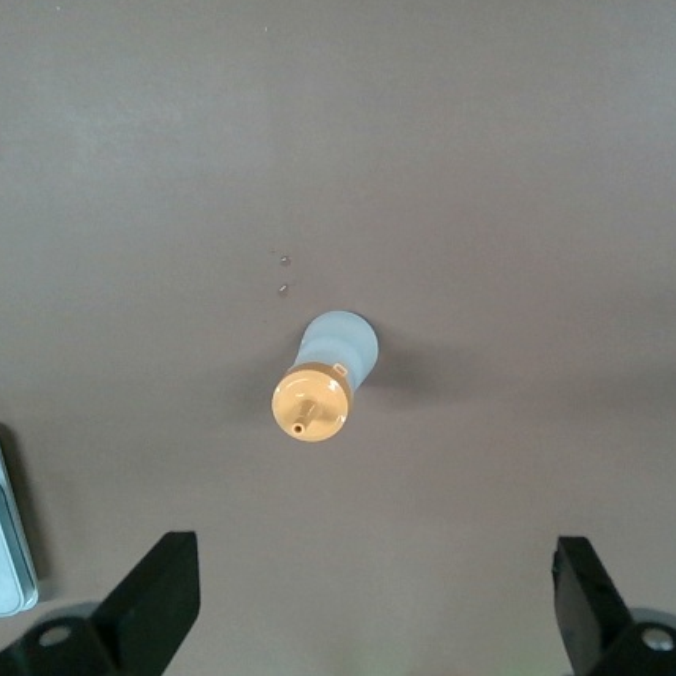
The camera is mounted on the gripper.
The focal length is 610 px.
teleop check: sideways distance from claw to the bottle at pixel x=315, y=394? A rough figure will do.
6cm to the left.

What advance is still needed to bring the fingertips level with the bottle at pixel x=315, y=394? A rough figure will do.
25cm.

